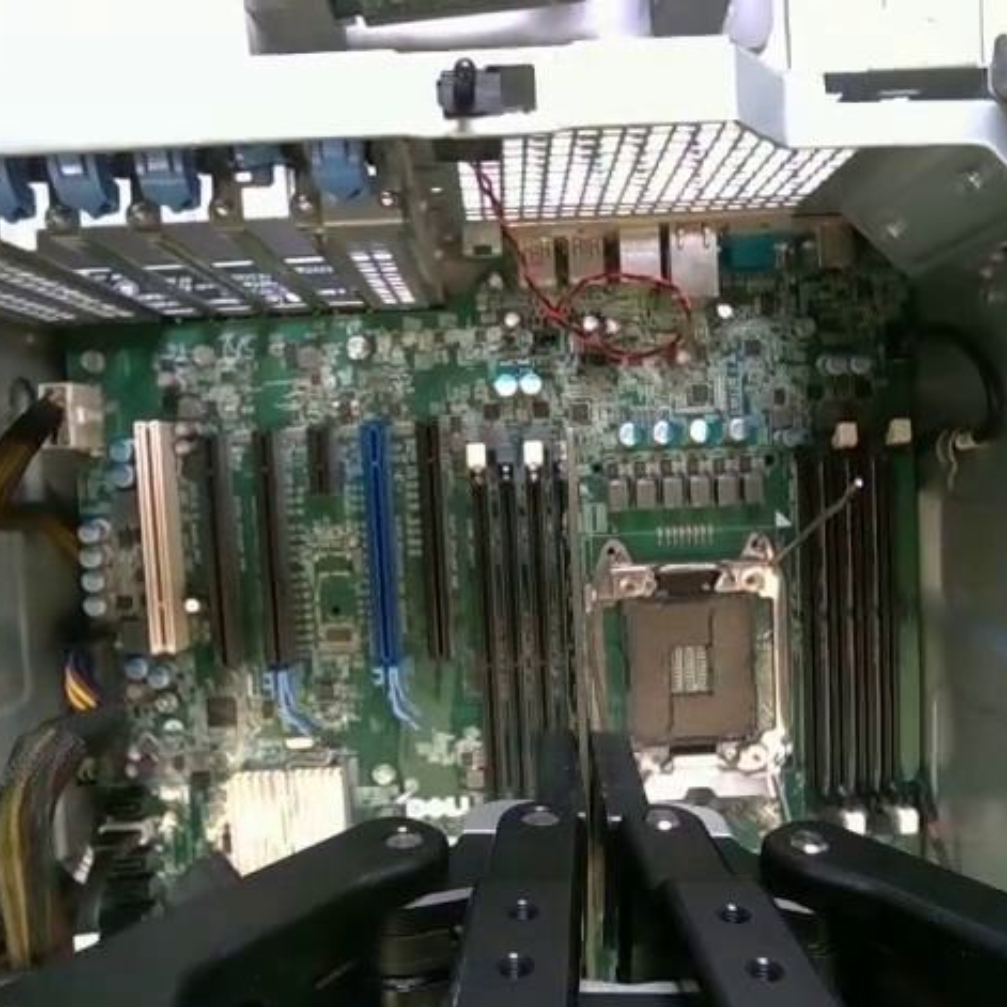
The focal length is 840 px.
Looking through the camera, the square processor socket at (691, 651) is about 32.9 centimetres away.
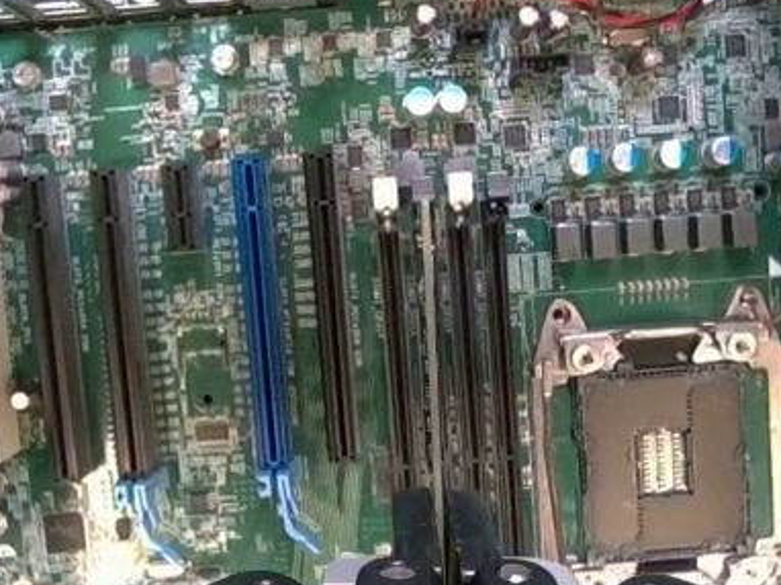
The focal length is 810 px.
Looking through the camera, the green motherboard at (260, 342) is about 23.7 centimetres away.
